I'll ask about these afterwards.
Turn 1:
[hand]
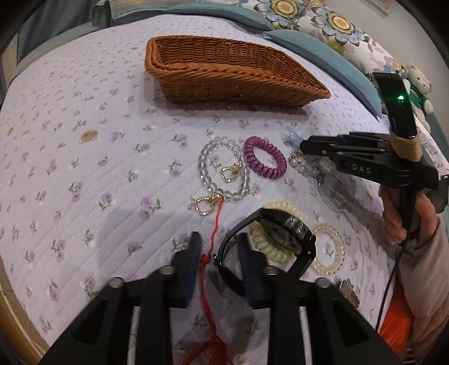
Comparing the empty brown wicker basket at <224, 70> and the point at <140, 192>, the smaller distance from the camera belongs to the point at <140, 192>.
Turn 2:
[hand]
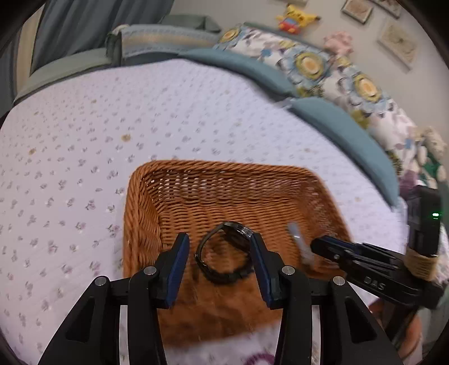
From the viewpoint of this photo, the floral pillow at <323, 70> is 62.2 cm away.
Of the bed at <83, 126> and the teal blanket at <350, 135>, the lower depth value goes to the bed.
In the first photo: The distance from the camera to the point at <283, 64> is 28.1 cm.
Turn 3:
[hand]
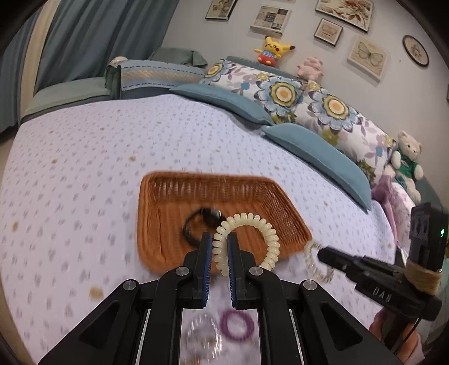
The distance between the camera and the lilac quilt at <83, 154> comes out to 33.7 cm.
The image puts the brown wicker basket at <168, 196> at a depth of 32.0 cm.
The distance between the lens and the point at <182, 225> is 29.1 cm.
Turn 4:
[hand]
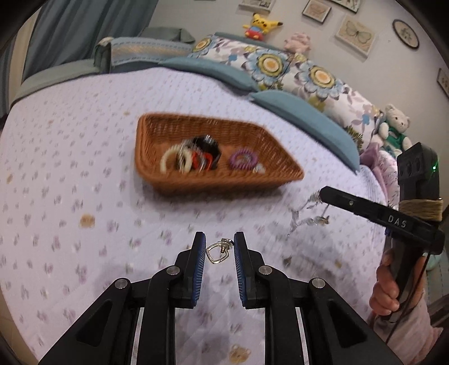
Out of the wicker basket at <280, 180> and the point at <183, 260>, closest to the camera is the point at <183, 260>.
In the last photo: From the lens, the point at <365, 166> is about 65.3 cm away.
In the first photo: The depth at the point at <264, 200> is 15.7 cm.
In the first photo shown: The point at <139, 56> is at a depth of 25.4 cm.
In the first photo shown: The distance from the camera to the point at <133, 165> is 13.8 cm.
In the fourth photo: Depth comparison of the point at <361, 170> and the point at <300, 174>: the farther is the point at <361, 170>.
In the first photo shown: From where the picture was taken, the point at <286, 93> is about 20.7 cm away.
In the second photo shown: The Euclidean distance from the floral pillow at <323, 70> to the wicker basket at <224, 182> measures 91.0 cm.
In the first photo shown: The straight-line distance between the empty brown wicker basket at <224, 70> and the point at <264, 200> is 14.4 cm.
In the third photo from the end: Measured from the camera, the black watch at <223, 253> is 19.5 cm away.
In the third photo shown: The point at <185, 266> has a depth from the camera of 8.5 cm.
